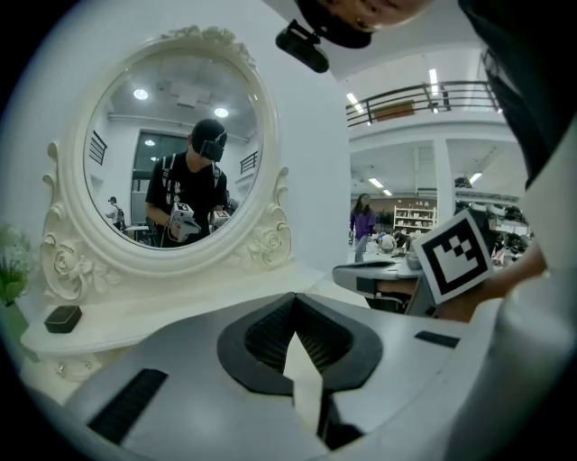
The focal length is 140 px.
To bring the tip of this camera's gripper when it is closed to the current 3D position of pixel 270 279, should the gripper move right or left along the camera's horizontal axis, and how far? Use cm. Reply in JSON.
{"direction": "left", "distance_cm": 6.4}

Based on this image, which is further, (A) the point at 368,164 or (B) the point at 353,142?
(A) the point at 368,164

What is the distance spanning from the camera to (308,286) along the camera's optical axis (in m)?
0.309

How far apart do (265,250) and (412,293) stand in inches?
12.70

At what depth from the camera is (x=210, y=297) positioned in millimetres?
244

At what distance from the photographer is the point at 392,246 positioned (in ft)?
11.877

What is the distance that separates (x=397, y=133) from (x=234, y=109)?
2.660m

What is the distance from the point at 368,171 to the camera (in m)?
3.217

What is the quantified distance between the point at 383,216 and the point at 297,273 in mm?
4992

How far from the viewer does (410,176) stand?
2906 millimetres

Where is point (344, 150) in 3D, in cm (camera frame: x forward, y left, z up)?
(73.3, -32.7, 48.7)

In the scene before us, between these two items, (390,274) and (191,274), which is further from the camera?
(191,274)

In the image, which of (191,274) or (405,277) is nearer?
(405,277)

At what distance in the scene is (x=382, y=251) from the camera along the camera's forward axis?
3.825 meters

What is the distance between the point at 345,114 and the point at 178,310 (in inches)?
49.88

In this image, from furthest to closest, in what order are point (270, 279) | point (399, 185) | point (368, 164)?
1. point (399, 185)
2. point (368, 164)
3. point (270, 279)

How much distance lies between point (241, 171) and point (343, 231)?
2.115 feet

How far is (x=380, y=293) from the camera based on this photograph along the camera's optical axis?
0.134 m

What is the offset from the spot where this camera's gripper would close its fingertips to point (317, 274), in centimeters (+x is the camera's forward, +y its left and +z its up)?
(26.9, -6.8, -7.5)

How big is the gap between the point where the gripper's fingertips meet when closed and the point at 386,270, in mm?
105

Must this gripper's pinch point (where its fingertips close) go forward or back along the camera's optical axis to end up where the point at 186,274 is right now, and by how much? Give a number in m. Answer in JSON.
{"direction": "forward", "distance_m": 0.121}

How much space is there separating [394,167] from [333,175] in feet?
10.881

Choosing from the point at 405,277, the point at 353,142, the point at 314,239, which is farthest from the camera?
the point at 353,142

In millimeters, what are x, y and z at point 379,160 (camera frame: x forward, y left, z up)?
(2491, -1920, 1525)

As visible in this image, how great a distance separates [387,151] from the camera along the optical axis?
203.3 cm

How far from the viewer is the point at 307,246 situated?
0.529 meters

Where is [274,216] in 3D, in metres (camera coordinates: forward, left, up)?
(0.382, 0.048, 0.039)
